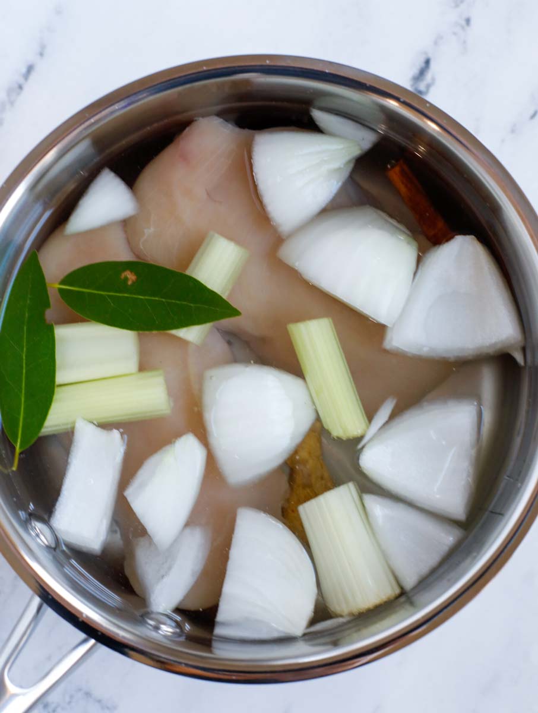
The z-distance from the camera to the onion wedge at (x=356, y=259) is 39.1 cm.
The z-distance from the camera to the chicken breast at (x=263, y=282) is 40.3 cm.
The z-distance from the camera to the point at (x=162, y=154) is 40.9 cm.
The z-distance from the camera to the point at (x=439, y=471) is 40.0 cm.
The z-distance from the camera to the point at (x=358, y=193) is 41.0 cm.
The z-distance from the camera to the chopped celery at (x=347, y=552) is 39.4 cm.
